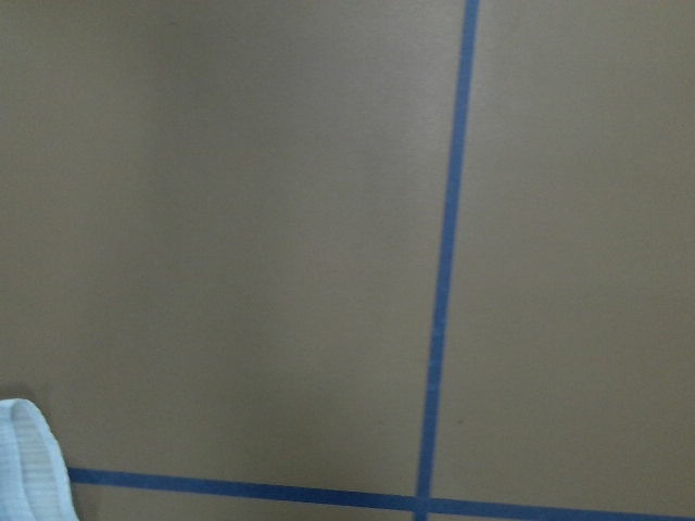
Is the spot at pixel 518,37 less than 6 inches out from the lens? No.
Range to the spot at pixel 436,365? 13.6 inches.
How far does the spot at pixel 623,416 sit from the spot at pixel 436,365? 5.3 inches.
Calculate the distance from the spot at pixel 293,471 to the spot at pixel 518,37. 13.7 inches.
Straight-line distance, the spot at pixel 554,459 to the spot at pixel 321,502? 6.3 inches.
